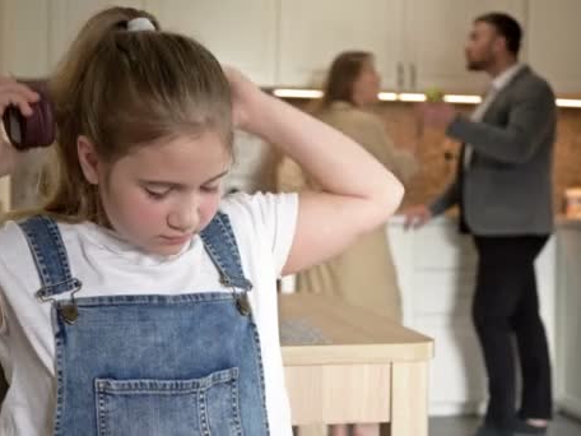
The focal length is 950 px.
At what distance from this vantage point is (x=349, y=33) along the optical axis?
3.82m

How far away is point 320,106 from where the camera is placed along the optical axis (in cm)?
306

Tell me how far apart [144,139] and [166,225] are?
83 mm

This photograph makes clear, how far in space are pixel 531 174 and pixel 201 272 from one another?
2.38m

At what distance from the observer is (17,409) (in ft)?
3.01

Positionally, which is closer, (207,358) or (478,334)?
(207,358)

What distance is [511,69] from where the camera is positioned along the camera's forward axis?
315 cm

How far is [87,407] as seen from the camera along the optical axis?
35.3 inches

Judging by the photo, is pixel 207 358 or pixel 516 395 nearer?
pixel 207 358

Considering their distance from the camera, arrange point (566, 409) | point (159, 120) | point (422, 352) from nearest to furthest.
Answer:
point (159, 120)
point (422, 352)
point (566, 409)

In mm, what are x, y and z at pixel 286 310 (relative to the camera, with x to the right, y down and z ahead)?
(-7, 148, 1527)

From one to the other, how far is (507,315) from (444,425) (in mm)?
523

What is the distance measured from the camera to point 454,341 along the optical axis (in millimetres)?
3571

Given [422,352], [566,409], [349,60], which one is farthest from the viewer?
[566,409]

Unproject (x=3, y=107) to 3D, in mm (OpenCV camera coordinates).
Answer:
(-277, -106, 927)

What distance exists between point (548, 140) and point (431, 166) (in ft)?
3.37

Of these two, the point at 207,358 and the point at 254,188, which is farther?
the point at 254,188

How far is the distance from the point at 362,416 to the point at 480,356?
250 cm

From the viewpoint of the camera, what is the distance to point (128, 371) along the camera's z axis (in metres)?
0.91

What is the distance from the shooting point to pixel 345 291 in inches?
121

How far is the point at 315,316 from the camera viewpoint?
4.66 feet

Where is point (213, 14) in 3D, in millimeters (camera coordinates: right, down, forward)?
(-307, -811, 3802)

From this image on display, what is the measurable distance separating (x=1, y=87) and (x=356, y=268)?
2222mm
